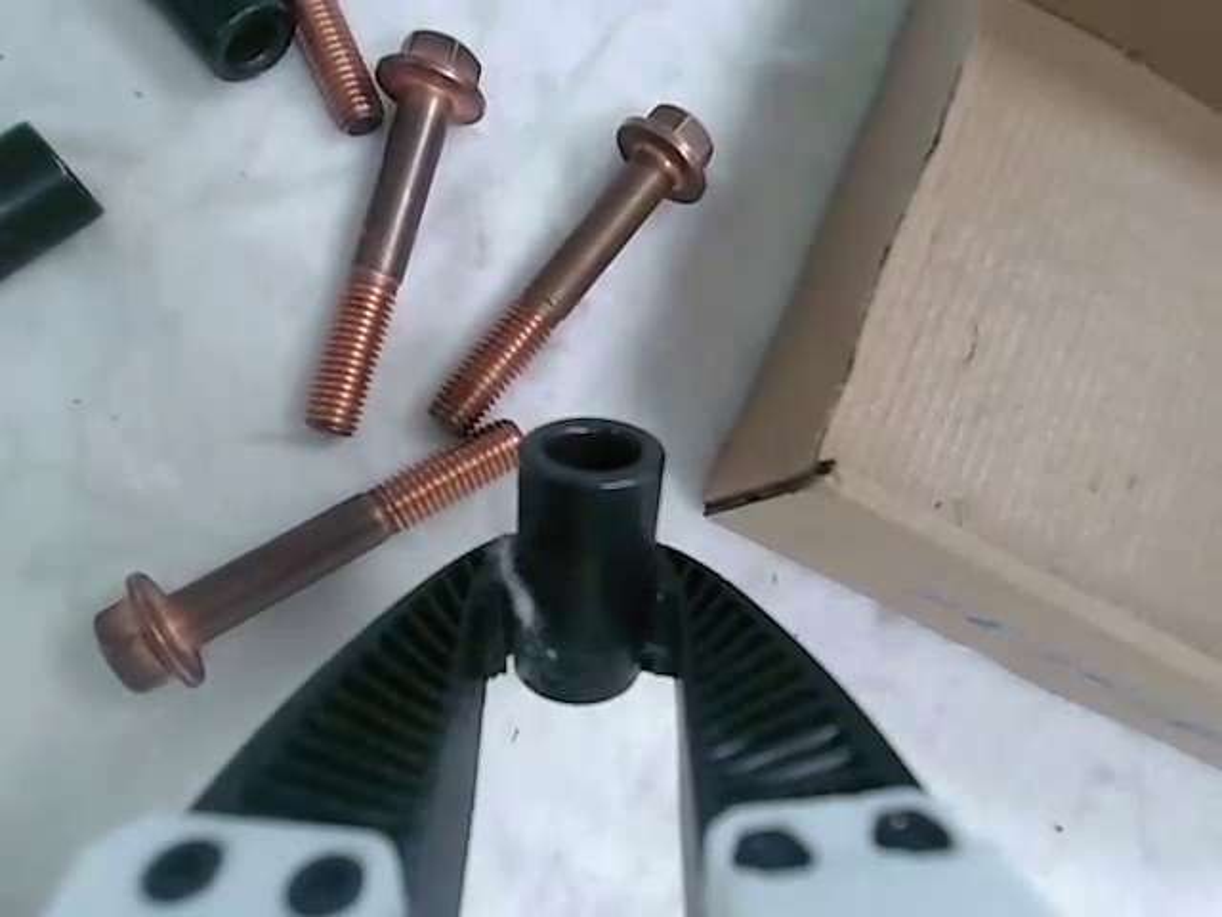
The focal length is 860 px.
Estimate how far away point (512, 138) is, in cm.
19.0
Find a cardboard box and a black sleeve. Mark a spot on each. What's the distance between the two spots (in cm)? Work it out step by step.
Cardboard box: pixel (1032, 287), depth ≈ 21.7 cm
Black sleeve: pixel (589, 545), depth ≈ 11.7 cm
Difference in the image plane ≈ 12.0 cm
Depth difference = 21.7 − 11.7 = 10.0 cm
Distance = √(difference in the image plane² + depth difference²) = √(12.0² + 10.0²) = 15.6 cm
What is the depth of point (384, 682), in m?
0.105
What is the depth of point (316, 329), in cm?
17.4
